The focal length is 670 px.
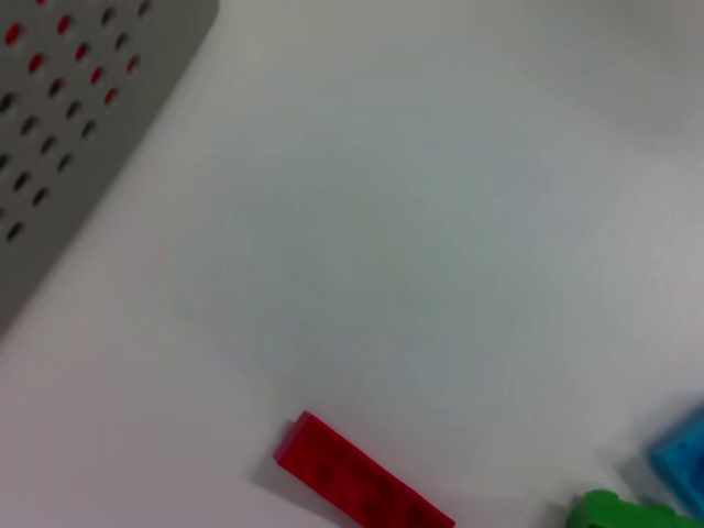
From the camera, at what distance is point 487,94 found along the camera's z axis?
217 mm

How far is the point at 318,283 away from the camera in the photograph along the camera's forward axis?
0.200 m

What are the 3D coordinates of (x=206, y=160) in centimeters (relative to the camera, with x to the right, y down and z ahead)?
(-4.3, -3.4, 20.9)

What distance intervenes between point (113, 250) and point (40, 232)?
0.104 feet

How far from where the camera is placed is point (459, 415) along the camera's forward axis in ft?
0.630

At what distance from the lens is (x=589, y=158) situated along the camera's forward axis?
0.697 ft

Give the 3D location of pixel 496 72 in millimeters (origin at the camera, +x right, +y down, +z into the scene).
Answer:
(49, -64, 219)

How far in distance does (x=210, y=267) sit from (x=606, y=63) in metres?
0.144

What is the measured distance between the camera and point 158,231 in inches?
7.99

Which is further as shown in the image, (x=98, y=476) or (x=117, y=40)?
(x=98, y=476)

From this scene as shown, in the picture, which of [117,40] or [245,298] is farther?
[245,298]

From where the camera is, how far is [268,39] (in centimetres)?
22.0

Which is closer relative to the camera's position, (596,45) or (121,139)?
(121,139)

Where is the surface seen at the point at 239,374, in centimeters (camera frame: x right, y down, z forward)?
(-3.0, 3.1, 19.3)

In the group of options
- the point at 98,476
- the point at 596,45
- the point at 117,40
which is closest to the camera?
the point at 117,40

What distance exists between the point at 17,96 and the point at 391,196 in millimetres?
108

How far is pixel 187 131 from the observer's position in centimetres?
21.1

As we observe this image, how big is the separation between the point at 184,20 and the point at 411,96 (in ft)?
0.242

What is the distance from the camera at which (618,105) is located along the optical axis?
0.217 meters

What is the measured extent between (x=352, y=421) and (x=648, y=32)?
0.529 feet

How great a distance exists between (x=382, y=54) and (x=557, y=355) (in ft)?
0.362

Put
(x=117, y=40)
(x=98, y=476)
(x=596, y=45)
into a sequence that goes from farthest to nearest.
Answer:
1. (x=596, y=45)
2. (x=98, y=476)
3. (x=117, y=40)

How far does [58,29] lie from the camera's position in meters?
0.137
